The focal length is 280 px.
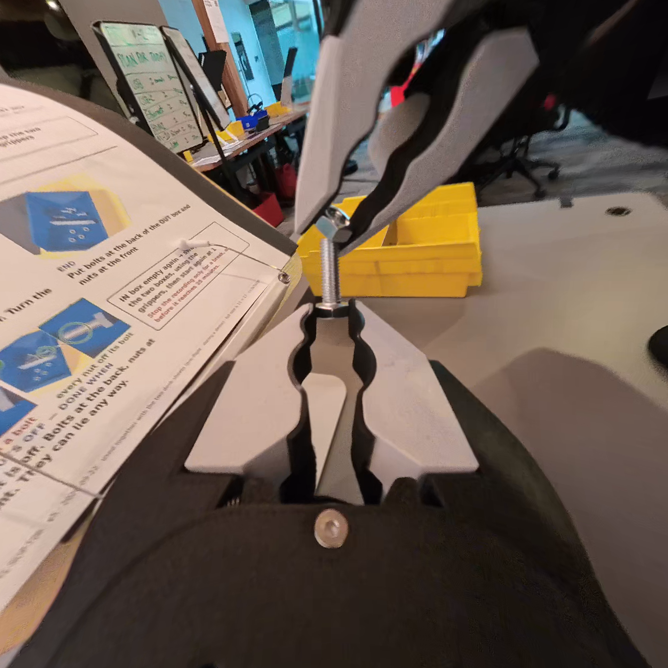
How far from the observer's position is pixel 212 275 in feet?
0.803

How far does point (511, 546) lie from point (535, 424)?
11.99 inches

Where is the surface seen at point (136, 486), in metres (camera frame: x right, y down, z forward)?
(-0.042, 0.032, 0.059)

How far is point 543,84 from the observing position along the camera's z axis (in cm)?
10.9

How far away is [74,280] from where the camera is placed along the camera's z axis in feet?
0.626

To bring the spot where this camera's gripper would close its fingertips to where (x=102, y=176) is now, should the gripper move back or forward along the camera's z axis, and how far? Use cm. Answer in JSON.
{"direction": "forward", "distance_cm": 8.3}

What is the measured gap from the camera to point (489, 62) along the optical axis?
0.327ft

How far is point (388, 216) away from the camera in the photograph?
0.125 metres

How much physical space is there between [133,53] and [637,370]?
54.95 inches

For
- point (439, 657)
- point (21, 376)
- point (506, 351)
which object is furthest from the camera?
point (506, 351)

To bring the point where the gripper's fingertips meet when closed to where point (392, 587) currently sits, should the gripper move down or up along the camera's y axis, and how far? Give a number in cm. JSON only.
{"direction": "down", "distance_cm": 5.4}

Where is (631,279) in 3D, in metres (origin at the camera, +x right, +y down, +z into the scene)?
(0.421, -0.078, 0.397)

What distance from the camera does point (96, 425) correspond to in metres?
0.162

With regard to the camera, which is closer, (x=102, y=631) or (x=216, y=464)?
(x=102, y=631)

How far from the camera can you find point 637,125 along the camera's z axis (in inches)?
7.80

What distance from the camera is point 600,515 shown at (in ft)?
0.756

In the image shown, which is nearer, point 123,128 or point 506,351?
point 123,128

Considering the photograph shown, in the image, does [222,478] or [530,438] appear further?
[530,438]

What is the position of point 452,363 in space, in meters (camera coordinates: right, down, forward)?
(0.155, 0.038, 0.366)

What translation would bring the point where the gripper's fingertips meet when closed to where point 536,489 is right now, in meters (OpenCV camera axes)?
(0.042, 0.048, -0.093)

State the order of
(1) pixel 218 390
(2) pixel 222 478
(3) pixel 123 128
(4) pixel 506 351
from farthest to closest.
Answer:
(4) pixel 506 351
(3) pixel 123 128
(1) pixel 218 390
(2) pixel 222 478

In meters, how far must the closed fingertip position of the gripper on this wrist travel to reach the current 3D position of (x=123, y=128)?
0.294

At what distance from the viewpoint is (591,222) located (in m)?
0.512

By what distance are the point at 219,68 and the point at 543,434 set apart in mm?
2783

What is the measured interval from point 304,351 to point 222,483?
5.2 cm

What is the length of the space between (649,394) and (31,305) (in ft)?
1.731

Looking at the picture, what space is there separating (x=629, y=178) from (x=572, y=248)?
240.6 centimetres
